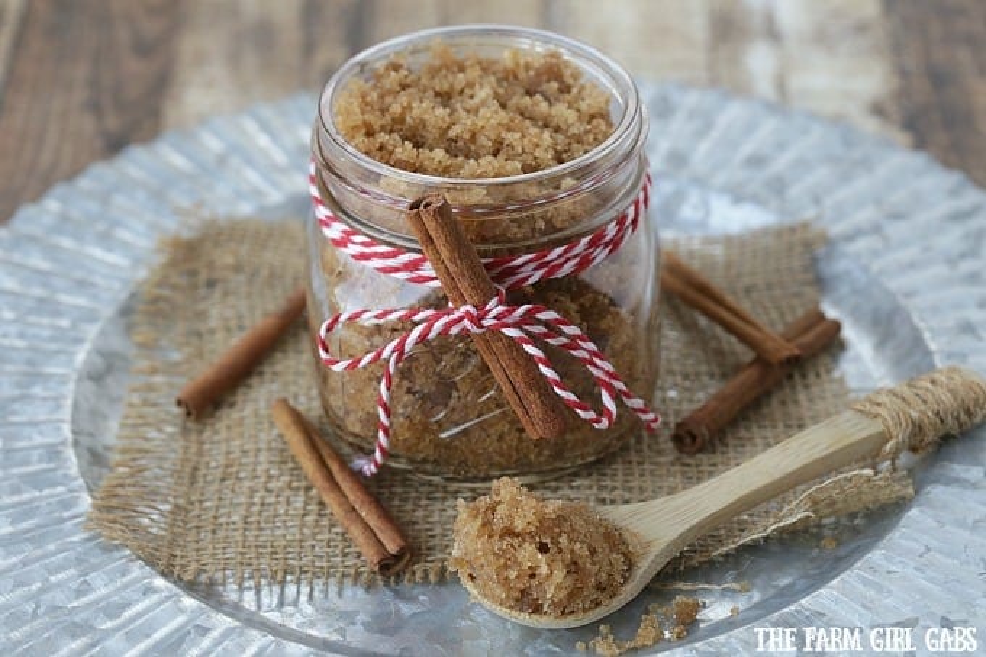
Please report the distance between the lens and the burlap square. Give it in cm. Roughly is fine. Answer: 49 centimetres or so.
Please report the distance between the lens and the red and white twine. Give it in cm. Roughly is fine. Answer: 45 centimetres or so.
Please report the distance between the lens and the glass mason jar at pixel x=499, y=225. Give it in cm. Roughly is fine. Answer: 45 centimetres or so.
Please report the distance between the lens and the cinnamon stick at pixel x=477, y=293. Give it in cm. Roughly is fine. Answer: 44 centimetres or so.
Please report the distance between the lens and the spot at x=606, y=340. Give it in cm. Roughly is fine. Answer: 47 centimetres or so.
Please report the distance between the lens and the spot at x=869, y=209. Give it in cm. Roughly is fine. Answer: 58 centimetres or so.
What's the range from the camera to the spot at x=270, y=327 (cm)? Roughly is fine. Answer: Maybe 55 centimetres.
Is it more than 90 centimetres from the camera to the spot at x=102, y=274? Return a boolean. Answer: False
